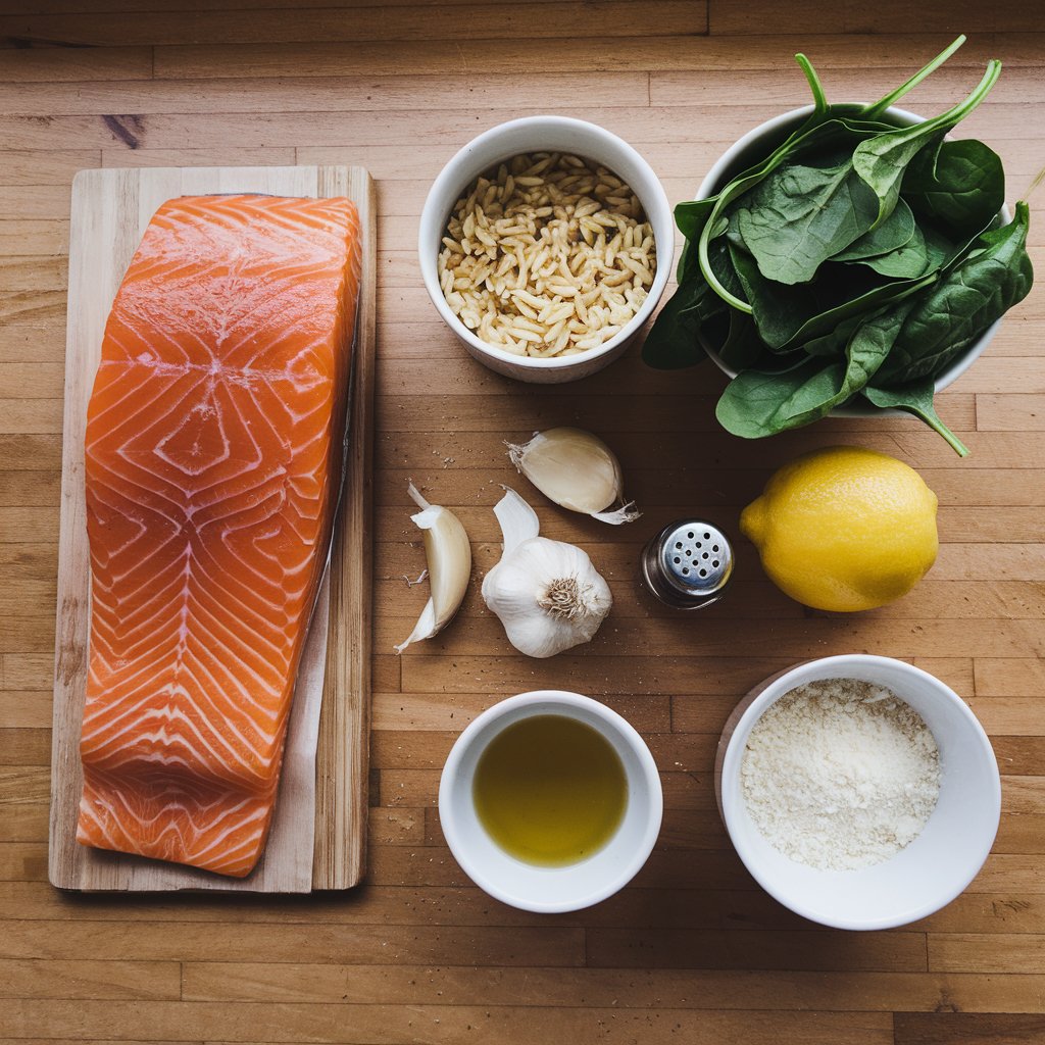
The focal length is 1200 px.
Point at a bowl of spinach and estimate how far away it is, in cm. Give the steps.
Location: (846, 262)
Edges: (652, 365), (994, 153)
Size in the image = sqrt((994 - 652)^2 + (365 - 153)^2) = 402 px
Physical size: about 15.3 cm
Distance from the camera = focal length * physical size / size in the image = 1200 * 15.3 / 402 = 45.7 cm
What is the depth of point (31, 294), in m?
0.566
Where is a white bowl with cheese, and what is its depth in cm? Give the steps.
Location: (911, 863)
Edges: (716, 796), (999, 813)
Size in the image = sqrt((999 - 716)^2 + (813 - 796)^2) = 284 px
Physical size: about 12.0 cm
Distance from the camera = focal length * physical size / size in the image = 1200 * 12.0 / 284 = 50.7 cm
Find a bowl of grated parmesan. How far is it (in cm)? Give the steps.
Location: (859, 790)
Edges: (730, 719), (985, 859)
Size in the image = sqrt((985 - 730)^2 + (859 - 719)^2) = 291 px
Physical size: about 12.6 cm
Distance from the camera = focal length * physical size / size in the image = 1200 * 12.6 / 291 = 52.0 cm
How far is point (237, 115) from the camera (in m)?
0.564
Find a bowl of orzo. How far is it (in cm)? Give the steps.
Location: (546, 248)
Edges: (535, 382), (558, 116)
Size in the image = sqrt((558 - 535)^2 + (382 - 116)^2) = 267 px
Physical size: about 11.4 cm
Distance from the camera = focal length * physical size / size in the image = 1200 * 11.4 / 267 = 51.2 cm
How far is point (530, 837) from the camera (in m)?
0.535
